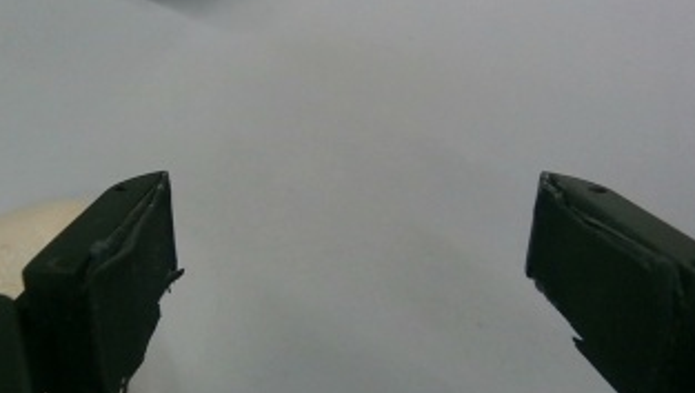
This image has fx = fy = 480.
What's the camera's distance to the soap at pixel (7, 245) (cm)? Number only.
15.5
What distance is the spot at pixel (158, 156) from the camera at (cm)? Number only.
20.7
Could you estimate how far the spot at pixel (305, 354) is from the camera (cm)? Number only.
18.0
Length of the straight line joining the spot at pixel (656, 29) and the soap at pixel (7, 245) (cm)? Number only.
31.4
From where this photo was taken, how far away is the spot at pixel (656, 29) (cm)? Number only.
26.1
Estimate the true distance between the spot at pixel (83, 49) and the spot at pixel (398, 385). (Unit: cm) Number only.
21.2
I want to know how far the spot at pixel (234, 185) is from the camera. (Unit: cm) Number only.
20.5
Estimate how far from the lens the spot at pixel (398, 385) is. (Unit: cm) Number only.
17.8
